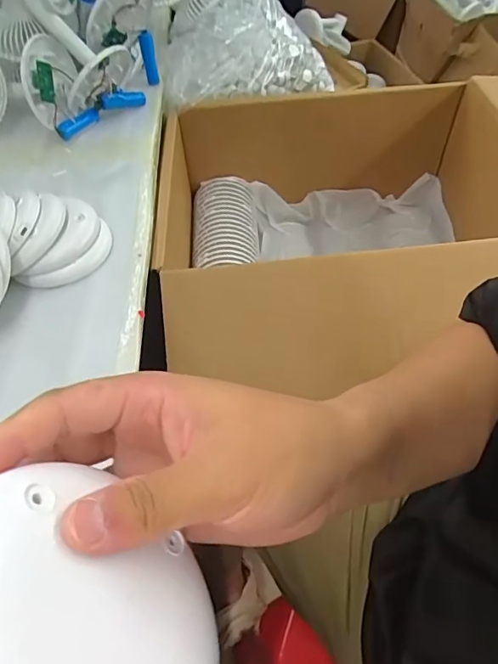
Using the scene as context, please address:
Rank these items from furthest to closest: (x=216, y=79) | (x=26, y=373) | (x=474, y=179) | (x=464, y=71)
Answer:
1. (x=464, y=71)
2. (x=474, y=179)
3. (x=216, y=79)
4. (x=26, y=373)

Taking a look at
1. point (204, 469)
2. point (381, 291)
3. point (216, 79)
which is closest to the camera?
point (204, 469)

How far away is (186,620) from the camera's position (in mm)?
169

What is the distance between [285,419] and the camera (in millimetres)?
191

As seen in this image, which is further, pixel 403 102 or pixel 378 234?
pixel 378 234

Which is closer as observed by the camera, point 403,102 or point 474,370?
point 474,370

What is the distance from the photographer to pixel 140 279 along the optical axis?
18.95 inches

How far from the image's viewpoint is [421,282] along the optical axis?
499 millimetres

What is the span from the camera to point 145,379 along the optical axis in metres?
0.192

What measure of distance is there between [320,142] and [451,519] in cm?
67.7

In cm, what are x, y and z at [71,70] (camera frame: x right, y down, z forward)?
(-24.0, -35.4, 65.0)

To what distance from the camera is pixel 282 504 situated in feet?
0.577

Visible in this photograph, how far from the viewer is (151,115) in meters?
0.684

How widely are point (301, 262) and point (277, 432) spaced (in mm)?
353

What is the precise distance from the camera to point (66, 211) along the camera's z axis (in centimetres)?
49.8

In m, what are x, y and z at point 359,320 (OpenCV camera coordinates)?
(0.121, -0.013, 0.524)

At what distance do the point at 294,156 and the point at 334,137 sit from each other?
0.079 metres

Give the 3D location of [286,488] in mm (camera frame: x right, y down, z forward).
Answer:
(14, 57, 175)

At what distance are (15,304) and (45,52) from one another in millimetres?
356

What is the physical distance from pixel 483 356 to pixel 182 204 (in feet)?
2.002

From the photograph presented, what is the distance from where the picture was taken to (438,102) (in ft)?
2.514

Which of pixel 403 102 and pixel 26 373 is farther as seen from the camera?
pixel 403 102

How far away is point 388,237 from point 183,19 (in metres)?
0.523
